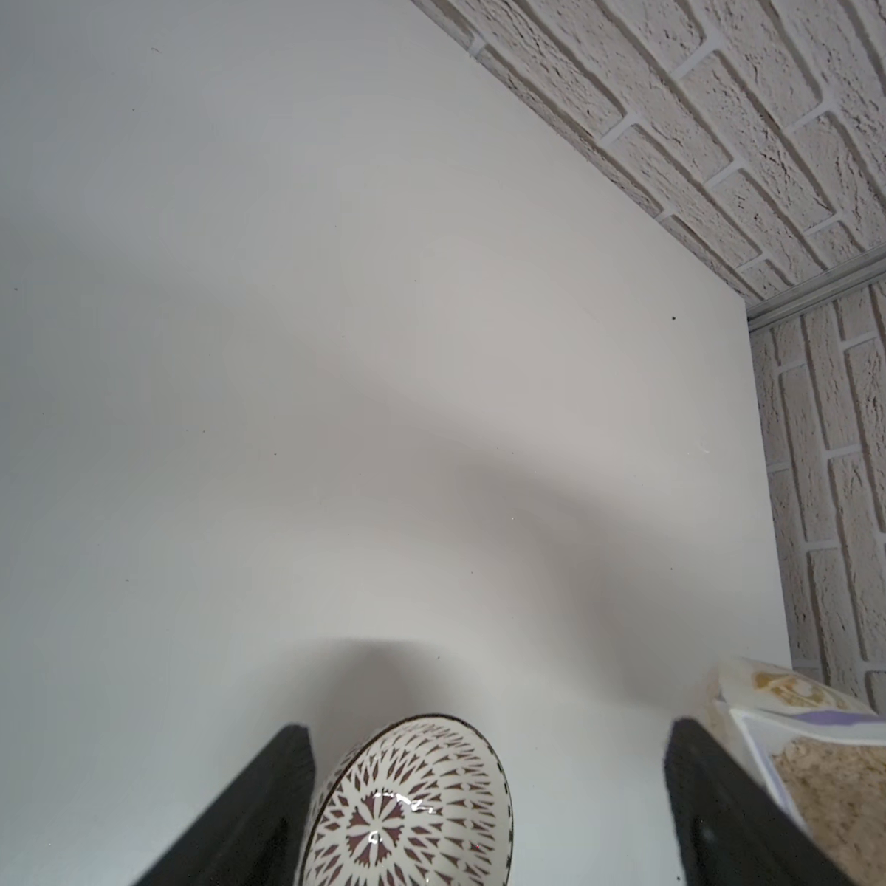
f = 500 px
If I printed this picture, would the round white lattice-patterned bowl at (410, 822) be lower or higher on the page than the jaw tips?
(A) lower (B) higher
A
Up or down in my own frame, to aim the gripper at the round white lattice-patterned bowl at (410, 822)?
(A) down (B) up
A
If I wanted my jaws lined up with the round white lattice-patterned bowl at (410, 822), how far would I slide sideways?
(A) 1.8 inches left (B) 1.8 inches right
A
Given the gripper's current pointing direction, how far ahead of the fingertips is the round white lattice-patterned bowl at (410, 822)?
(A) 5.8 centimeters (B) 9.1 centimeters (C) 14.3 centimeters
B
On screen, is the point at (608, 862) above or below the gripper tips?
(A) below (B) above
A
